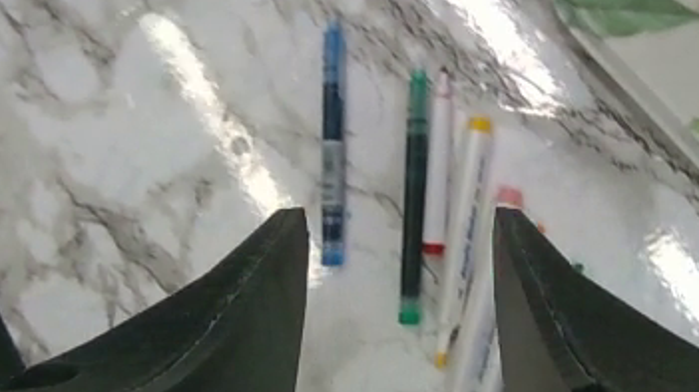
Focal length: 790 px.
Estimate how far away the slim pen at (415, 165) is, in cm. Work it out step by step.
Real size ≈ 11.5 cm
Endpoints: (408, 325), (420, 71)
Size in pixels = √((420 − 408)² + (325 − 71)²) = 254 px
Distance = focal length × real size / size in pixels = 790 × 11.5 / 254 = 35.8 cm
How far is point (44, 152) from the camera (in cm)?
39.8
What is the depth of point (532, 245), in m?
0.12
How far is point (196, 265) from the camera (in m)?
0.38
